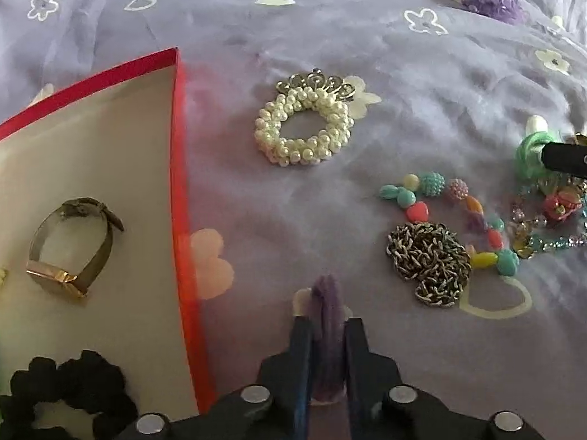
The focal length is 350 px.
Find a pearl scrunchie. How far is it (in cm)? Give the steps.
Position in the image: (306, 91)
Edge pixels: (257, 116), (353, 118)
Size in the image = sqrt((353 - 257)^2 + (118 - 116)^2) = 96 px
Physical size ≈ 5.6 cm
Distance from the camera = focal length * physical size / size in the image = 350 * 5.6 / 96 = 20.4 cm
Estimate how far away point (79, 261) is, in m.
0.154
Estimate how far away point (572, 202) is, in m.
0.172
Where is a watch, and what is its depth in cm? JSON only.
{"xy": [51, 278], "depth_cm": 12.5}
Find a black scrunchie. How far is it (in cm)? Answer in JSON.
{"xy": [89, 384], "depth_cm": 11.3}
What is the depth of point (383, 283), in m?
0.154
